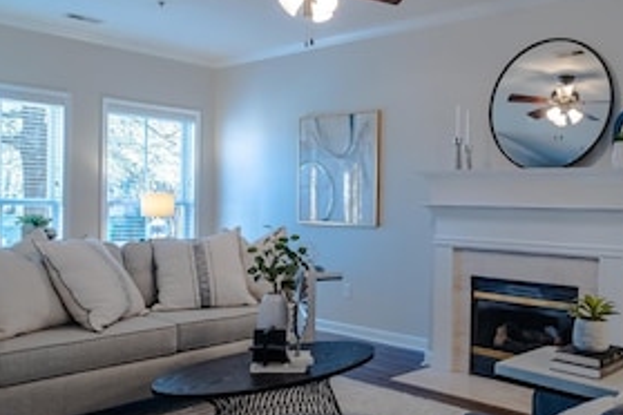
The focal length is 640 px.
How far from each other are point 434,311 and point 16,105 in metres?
4.02

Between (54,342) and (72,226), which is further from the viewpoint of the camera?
(72,226)

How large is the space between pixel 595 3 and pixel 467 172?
1.41m

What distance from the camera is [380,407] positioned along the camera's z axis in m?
3.71

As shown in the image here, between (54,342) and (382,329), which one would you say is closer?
(54,342)

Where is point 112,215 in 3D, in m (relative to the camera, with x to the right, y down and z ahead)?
(-1.85, 0.08, 6.51)

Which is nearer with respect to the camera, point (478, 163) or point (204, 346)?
point (204, 346)

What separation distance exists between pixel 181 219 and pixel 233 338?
129 inches

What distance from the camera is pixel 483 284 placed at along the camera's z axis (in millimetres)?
4437

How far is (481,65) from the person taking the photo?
467 centimetres

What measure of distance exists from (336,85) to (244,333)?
267 centimetres

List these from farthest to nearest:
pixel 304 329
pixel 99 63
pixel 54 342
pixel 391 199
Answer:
pixel 99 63
pixel 391 199
pixel 304 329
pixel 54 342

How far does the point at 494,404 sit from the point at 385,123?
255 cm

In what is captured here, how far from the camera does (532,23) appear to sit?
436 centimetres

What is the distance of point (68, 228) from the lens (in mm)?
6193

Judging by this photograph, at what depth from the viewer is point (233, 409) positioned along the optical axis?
3413 millimetres

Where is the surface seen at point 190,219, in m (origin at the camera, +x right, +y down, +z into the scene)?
(-1.23, 0.13, 7.12)

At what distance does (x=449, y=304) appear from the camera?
14.9ft

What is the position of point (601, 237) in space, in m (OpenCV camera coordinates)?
(1.79, 0.19, 3.71)

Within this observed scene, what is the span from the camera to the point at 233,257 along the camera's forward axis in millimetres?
4406

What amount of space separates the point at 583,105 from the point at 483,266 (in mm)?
1301

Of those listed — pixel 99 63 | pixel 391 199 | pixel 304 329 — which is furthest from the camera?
pixel 99 63

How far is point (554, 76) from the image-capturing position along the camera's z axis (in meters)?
4.18
